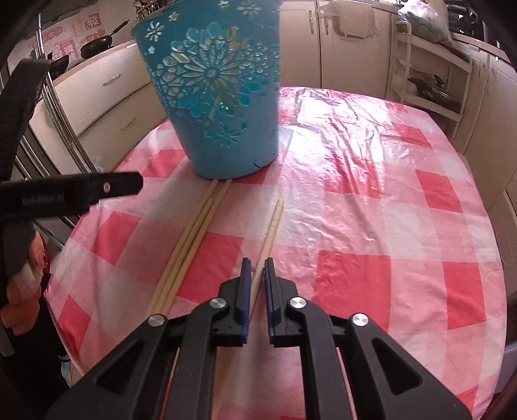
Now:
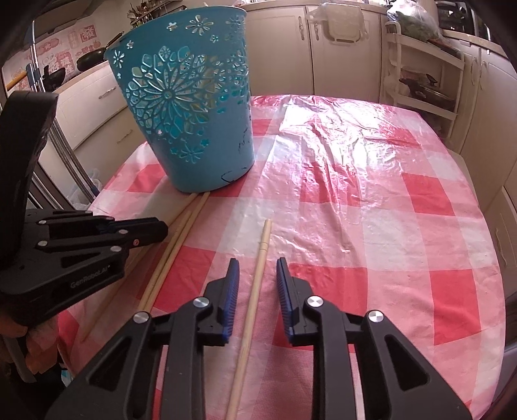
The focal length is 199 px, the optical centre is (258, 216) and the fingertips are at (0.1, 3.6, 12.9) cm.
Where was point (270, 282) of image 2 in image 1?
[301, 268]
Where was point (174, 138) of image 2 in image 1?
[211, 120]
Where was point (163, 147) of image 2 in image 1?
[194, 130]
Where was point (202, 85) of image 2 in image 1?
[247, 67]
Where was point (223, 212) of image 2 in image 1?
[248, 199]
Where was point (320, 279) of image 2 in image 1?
[348, 266]
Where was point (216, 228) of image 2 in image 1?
[242, 215]
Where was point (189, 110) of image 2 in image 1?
[232, 91]
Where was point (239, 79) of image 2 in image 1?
[277, 66]
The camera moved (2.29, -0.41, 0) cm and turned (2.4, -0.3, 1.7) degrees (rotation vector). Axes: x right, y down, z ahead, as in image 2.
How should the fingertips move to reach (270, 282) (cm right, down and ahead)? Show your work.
Match in image 1: (301, 268)
Lens distortion: small
With the camera's turn undone = (301, 268) rotated by (-2.4, 0.3, -1.7) degrees = (304, 276)
Shift in x = 304 - 270 = 34 px
Pixels from centre = 304 - 258 = 46 px
Depth = (focal length · move right - pixels from centre · move ahead) / shift = (199 · 2.29 - 46 · 0) / 34 = (455.71 - 0) / 34 = 455.71 / 34 = 13.4 cm
Right of the camera ≈ 0.8 cm
Down from the camera ≈ 4.6 cm
From the fingertips = (right, down, depth) - fingertips = (0.8, 4.6, 13.4) - (0.1, 3.6, 12.9) = (0.7, 1.0, 0.5) cm
Between the fingers? maybe
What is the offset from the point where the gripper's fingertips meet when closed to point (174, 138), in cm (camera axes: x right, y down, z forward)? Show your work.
Match in image 1: (211, 120)
Lens distortion: too large to triangulate
Depth by eye ≈ 13.9 cm
Right of the camera ≈ -6.7 cm
Down from the camera ≈ -6.2 cm
From the fingertips = (right, down, depth) - fingertips = (-6.7, -6.2, 13.9) - (0.1, 3.6, 12.9) = (-6.8, -9.8, 1.0) cm
Between the fingers? no
